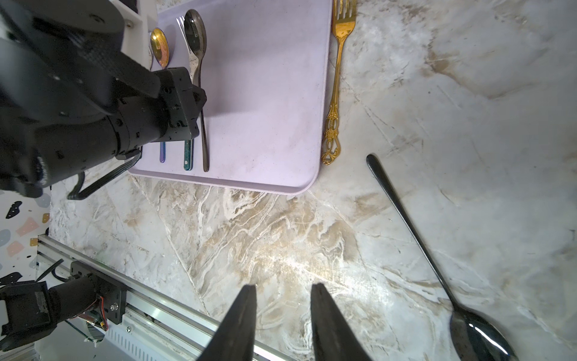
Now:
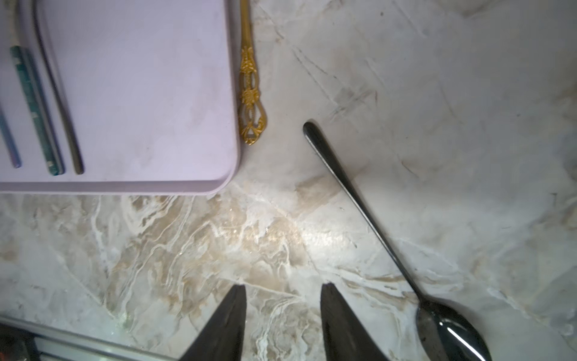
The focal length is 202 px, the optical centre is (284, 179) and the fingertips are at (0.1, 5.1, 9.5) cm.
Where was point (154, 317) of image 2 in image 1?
[224, 288]
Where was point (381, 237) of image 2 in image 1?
[421, 247]
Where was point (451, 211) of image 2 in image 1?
[481, 234]
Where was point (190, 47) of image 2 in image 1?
[295, 101]
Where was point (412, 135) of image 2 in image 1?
[449, 172]
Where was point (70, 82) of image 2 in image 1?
[213, 115]
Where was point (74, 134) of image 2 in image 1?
[208, 145]
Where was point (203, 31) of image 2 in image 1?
[306, 93]
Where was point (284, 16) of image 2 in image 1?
[361, 88]
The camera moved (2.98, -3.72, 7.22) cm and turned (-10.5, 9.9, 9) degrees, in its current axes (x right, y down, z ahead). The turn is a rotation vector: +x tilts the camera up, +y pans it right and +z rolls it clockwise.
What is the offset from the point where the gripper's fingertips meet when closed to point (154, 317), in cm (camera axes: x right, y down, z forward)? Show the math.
In image 1: (224, 288)
Lens distortion: small
Without the rotation = (224, 288) rotated by (10.5, -9.9, -9) degrees = (206, 259)
Disparity in y = 259 − 317 = -58 px
Pixels from centre = 259 − 179 = 80 px
Depth = (focal length × move down − pixels from centre × move ahead) ÷ disparity = (202 × (-3.72) − 80 × 7.22) ÷ (-58) = (-751.44 − 577.6) ÷ (-58) = -1329.04 ÷ (-58) = 22.9 cm
Right of the camera ≈ -14.7 cm
Down from the camera ≈ 14.6 cm
From the fingertips = (right, down, depth) − fingertips = (-14.7, 14.6, 22.9) − (0.1, 5.1, 9.5) = (-14.8, 9.5, 13.4) cm
Would the fingertips close on that exact spot? no
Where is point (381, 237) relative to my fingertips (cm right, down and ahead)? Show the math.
In image 1: (421, 247)
Lens distortion: small
Without the rotation = (421, 247) rotated by (10.5, -9.9, -9) degrees = (377, 187)
Disparity in y = 187 − 237 = -50 px
Pixels from centre = 187 − 179 = 8 px
Depth = (focal length × move down − pixels from centre × move ahead) ÷ disparity = (202 × (-3.72) − 8 × 7.22) ÷ (-50) = (-751.44 − 57.76) ÷ (-50) = -809.2 ÷ (-50) = 16.2 cm
Right of the camera ≈ 7.8 cm
Down from the camera ≈ 4.4 cm
From the fingertips = (right, down, depth) − fingertips = (7.8, 4.4, 16.2) − (0.1, 5.1, 9.5) = (7.7, -0.7, 6.7) cm
Would the fingertips close on that exact spot? no
